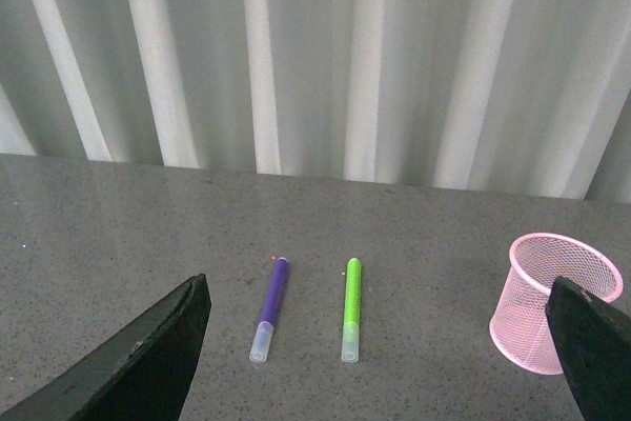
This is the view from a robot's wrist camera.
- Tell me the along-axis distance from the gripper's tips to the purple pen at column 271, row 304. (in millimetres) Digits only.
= 243
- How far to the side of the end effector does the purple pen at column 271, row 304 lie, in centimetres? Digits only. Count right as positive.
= -7.5
